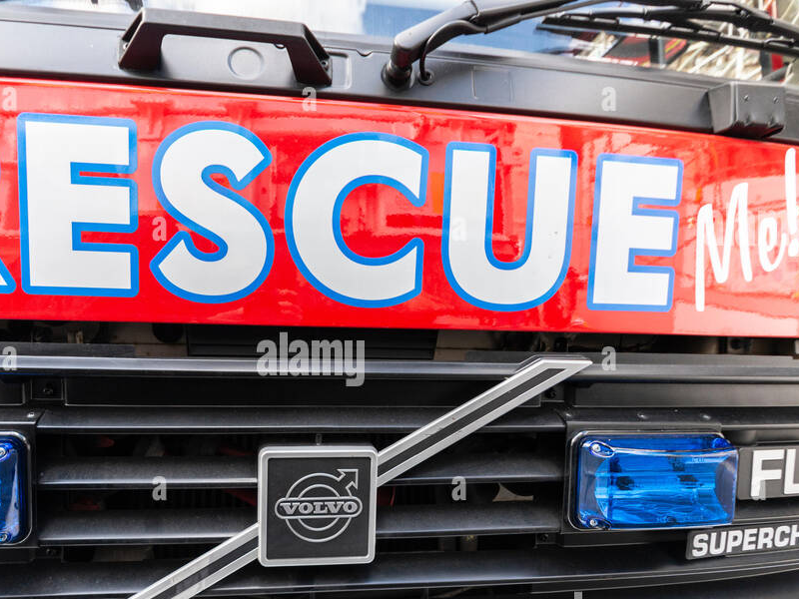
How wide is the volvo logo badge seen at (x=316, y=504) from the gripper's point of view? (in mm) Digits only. 130
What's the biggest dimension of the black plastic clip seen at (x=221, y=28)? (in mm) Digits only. 212
